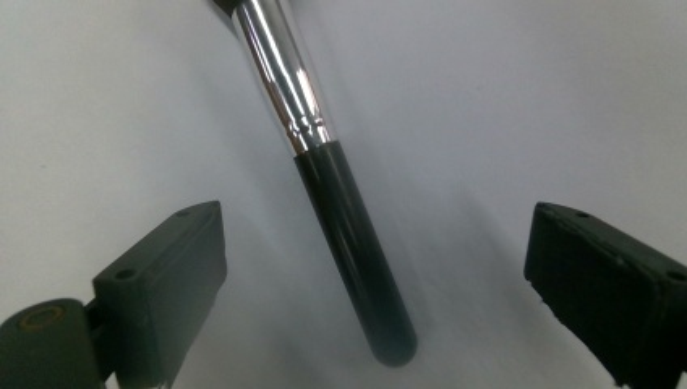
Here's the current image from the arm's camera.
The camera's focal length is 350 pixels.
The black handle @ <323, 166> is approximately 0.016 meters in width.
